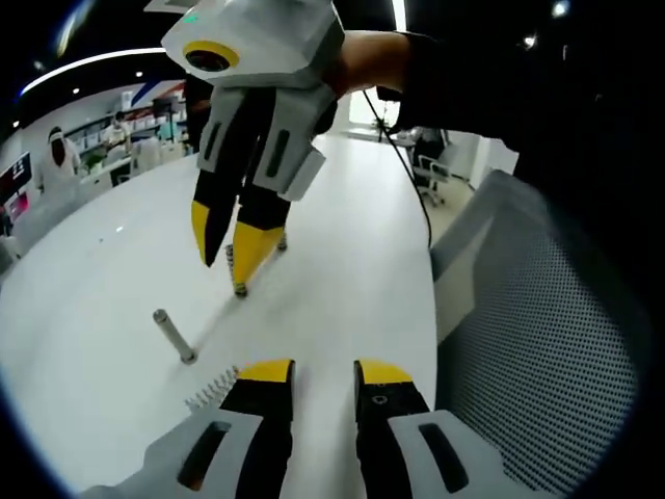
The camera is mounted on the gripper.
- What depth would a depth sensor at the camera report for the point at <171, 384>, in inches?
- 5 inches.
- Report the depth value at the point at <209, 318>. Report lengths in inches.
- 7 inches.
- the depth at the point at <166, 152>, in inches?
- 81 inches.
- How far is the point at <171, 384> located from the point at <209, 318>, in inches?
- 3 inches.
